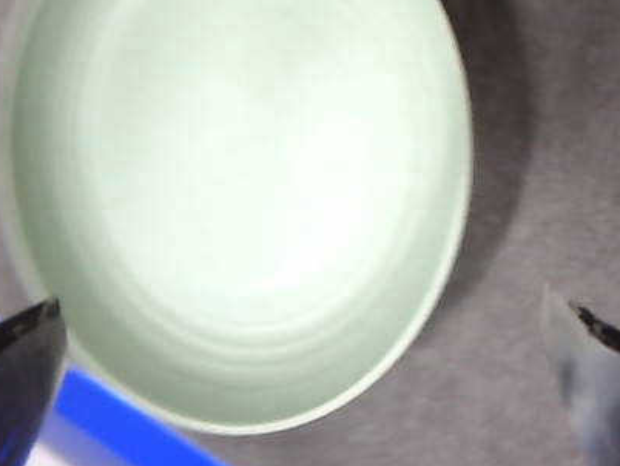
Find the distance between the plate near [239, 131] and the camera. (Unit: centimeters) 26.2 cm
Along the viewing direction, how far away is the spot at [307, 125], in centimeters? 25.0 cm
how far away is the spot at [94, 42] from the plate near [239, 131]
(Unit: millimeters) 76 mm
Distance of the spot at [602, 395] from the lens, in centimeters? 11.5 cm
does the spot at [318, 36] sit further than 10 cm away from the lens yes
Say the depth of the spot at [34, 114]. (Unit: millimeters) 289 mm
